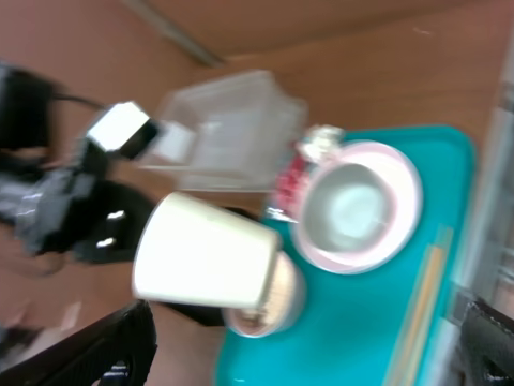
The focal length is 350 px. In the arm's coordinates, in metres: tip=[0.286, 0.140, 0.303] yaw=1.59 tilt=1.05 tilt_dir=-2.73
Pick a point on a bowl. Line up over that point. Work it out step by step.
Bowl: pixel (346, 208)
Going straight down, the gripper lands at: (492, 362)
Error right in the image ≈ -0.143 m
Error up in the image ≈ 0.198 m
Image right, in the arm's axes = (cos(yaw), sin(yaw)) = (cos(1.59), sin(1.59)) = (-0.019, 1.000)
Image up, in the arm's axes = (-sin(yaw), cos(yaw)) = (-1.000, -0.019)
Move = error right × image right + error up × image up = -0.143 × (-0.019, 1.000) + 0.198 × (-1.000, -0.019) = (-0.195, -0.147) m
New position = tip + move = (0.286, 0.140) + (-0.195, -0.147) = (0.091, -0.007) m
Distance to move = √((-0.195)² + (-0.147)²) = 0.244 m
Lined up to begin with (within 0.02 m)? 0.244 ≥ 0.02, so no
